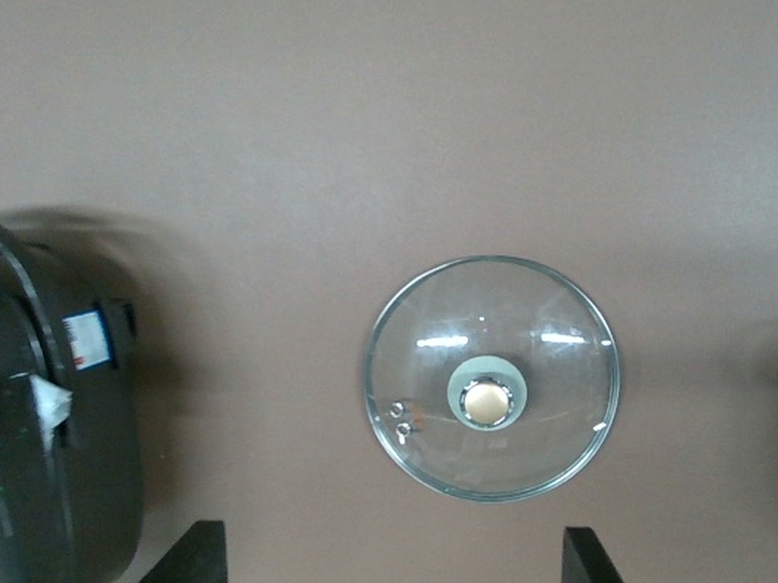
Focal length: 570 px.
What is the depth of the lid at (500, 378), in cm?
53.6
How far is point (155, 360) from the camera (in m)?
0.576
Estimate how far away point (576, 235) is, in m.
0.511
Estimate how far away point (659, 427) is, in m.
0.537
